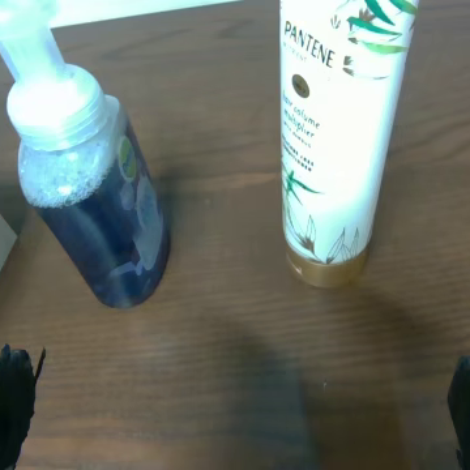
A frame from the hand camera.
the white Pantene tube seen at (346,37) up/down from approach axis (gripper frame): 7.2 cm up
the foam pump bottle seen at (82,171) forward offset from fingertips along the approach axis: 11.1 cm
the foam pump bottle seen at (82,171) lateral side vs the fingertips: left
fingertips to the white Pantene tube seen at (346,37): 11.3 cm
